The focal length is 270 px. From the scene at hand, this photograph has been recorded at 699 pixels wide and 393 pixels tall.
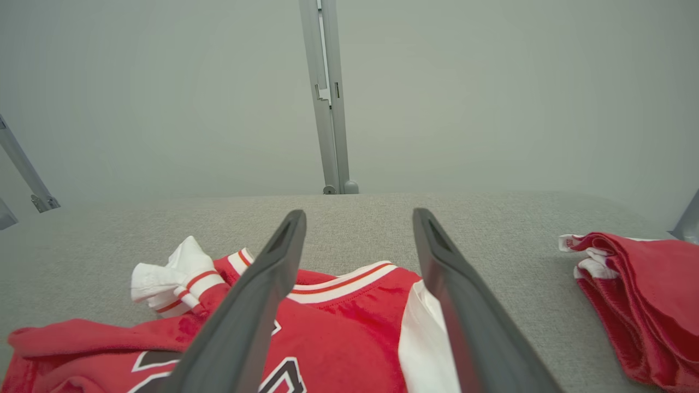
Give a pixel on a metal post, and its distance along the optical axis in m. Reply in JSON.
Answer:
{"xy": [330, 99], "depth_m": 0.650}

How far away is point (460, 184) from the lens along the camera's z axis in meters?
0.72

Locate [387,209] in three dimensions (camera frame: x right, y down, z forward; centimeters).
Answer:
(5.7, 1.8, 38.3)

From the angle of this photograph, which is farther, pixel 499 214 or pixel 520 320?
pixel 499 214

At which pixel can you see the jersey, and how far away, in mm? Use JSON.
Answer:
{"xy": [349, 322], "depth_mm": 202}

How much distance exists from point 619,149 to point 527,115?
25.0 cm

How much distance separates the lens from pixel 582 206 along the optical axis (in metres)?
0.37

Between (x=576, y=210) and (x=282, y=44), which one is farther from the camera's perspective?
(x=282, y=44)

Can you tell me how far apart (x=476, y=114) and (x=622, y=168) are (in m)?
0.40

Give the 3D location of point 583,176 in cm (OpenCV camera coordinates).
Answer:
(60.0, -5.3, 66.8)

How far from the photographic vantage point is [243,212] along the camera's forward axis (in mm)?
406

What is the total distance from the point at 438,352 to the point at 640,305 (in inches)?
5.47

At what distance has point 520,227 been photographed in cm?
32.8

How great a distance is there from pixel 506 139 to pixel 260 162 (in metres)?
0.63

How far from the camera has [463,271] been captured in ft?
0.25

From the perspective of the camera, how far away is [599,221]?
1.096ft

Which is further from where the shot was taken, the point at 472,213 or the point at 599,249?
the point at 472,213

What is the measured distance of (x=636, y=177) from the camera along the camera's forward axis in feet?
2.13

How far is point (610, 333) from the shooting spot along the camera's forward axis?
0.644 ft
